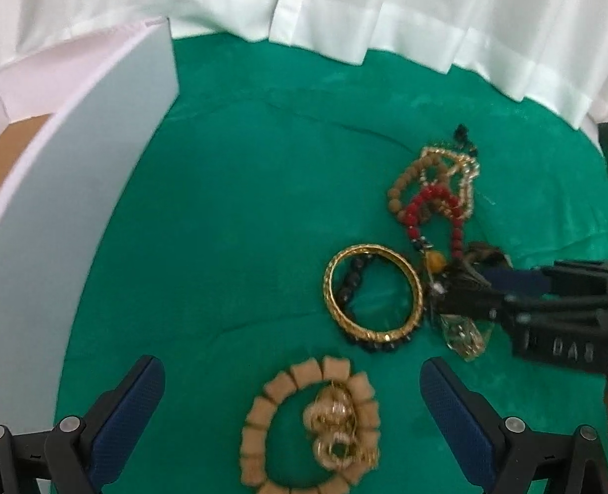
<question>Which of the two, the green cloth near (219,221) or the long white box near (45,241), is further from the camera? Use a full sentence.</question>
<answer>Of the green cloth near (219,221) and the long white box near (45,241), the more remote from the camera is the green cloth.</answer>
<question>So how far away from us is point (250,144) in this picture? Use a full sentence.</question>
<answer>By my estimate, point (250,144) is 0.267 m from the camera.</answer>
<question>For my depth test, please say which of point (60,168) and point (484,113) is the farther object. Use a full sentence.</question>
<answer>For point (60,168) versus point (484,113), the deeper object is point (484,113).</answer>
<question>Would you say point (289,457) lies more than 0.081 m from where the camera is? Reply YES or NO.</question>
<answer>YES.</answer>
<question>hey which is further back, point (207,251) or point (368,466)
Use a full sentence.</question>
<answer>Of the two, point (207,251) and point (368,466), the farther is point (207,251).</answer>
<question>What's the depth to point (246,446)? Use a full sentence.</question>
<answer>Point (246,446) appears at a camera distance of 0.137 m.</answer>
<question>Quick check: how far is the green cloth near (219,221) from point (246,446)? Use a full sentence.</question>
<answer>The actual distance between the green cloth near (219,221) and point (246,446) is close to 0.156 m.</answer>
